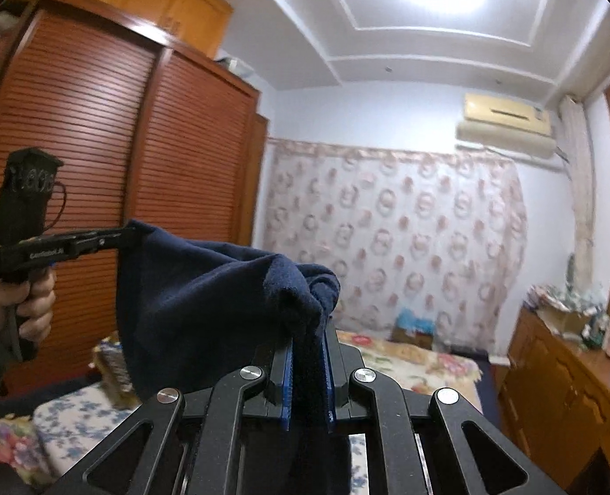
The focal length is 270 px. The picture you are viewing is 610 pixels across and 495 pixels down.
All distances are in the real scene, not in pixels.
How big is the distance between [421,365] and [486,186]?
143.8 centimetres

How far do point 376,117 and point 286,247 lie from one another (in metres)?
1.422

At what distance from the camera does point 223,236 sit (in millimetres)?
1487

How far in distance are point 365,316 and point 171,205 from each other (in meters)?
1.724

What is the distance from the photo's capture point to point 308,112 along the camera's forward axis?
235.2 centimetres

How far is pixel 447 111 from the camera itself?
1.820m

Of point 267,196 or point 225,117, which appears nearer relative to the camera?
point 225,117

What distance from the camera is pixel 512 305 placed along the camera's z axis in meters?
1.655

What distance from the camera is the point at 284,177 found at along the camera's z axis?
2463 millimetres

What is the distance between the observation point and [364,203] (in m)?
2.179

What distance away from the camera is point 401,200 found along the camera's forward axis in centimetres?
204.9

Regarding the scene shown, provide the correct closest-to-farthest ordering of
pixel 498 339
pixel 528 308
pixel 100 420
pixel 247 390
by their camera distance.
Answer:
pixel 247 390
pixel 100 420
pixel 528 308
pixel 498 339

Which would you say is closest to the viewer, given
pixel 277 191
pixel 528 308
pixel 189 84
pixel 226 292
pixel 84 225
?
pixel 226 292

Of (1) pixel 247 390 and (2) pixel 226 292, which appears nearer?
(1) pixel 247 390

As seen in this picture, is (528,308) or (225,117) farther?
(528,308)

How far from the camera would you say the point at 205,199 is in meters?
1.318

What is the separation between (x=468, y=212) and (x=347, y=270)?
110.9 cm

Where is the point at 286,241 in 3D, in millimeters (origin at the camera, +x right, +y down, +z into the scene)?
(-169, -52, 2482)

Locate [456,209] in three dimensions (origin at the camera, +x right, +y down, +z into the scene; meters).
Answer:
(1.167, -0.298, 1.849)

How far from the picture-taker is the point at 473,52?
1287 millimetres

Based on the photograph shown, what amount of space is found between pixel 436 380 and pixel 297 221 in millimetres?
1751

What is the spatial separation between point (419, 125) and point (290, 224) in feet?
4.746

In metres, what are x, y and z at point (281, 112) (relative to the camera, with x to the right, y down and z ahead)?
(-0.232, -1.349, 2.469)
